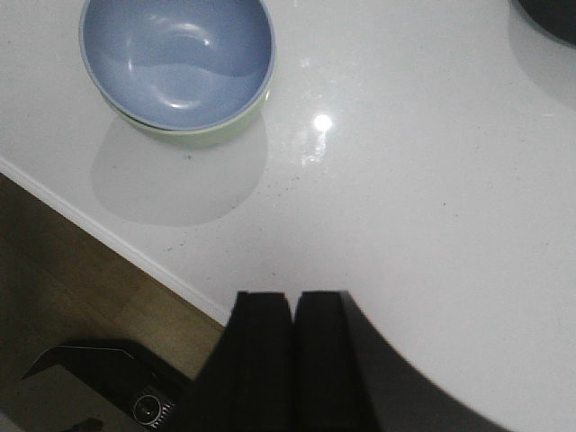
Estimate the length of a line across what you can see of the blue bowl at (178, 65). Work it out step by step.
Real size ≈ 13.0 cm
Opposite edges: (86, 66), (272, 66)
Size in pixels = 272 − 86 = 186 px
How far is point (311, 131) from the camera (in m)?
0.377
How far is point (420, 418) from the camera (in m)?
0.072
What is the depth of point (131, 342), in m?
1.014
